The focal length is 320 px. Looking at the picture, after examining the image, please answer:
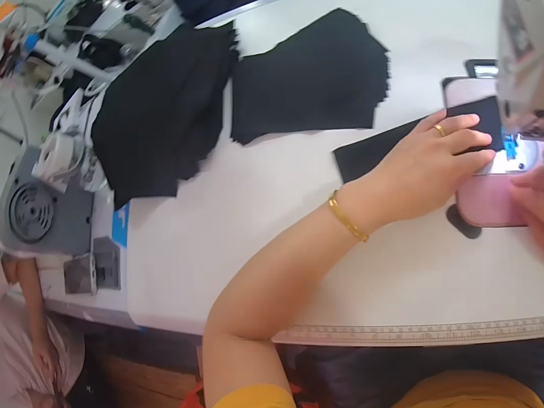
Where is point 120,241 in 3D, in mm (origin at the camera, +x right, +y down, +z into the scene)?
(-283, 55, 526)

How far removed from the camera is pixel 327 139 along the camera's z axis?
1.194ft

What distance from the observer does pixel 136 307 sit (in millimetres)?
471

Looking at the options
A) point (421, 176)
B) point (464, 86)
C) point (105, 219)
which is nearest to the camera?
point (421, 176)

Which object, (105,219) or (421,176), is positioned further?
(105,219)

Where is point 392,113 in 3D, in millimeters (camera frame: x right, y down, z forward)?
(130, -106, 330)

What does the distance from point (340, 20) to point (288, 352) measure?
2.150 ft

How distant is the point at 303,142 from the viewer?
37.7cm

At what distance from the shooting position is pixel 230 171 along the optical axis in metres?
0.418

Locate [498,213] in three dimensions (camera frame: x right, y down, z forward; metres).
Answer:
(0.216, 0.004, 0.248)

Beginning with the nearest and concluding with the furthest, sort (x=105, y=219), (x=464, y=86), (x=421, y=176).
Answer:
(x=421, y=176), (x=464, y=86), (x=105, y=219)

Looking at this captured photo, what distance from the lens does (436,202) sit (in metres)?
0.239

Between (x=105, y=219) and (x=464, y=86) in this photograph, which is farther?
(x=105, y=219)

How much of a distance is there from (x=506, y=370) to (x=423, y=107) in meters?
0.379

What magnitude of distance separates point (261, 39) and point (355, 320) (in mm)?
424

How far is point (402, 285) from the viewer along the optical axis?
0.288 metres

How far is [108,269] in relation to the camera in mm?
539

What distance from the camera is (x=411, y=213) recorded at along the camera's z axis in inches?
9.78

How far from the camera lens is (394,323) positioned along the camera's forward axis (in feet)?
0.928

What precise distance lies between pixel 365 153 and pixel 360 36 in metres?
0.176

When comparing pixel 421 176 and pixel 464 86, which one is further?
pixel 464 86

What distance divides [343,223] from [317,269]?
0.047 m

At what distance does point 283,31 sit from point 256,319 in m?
0.404
